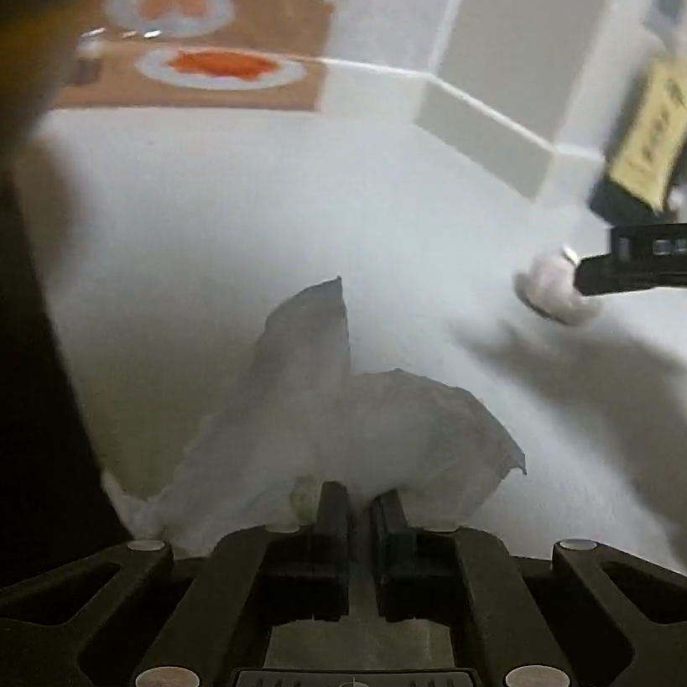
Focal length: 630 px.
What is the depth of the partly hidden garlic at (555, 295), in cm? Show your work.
Physical size ≈ 5.2 cm
Edges: (534, 257), (572, 326)
Size in pixels = sqrt((572 - 534)^2 + (326 - 257)^2) = 79 px
Depth = focal length * physical size / size in pixels = 630 * 5.2 / 79 = 41.5 cm
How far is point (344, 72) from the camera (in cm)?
59.9
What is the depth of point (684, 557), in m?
0.252
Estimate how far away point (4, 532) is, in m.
0.170
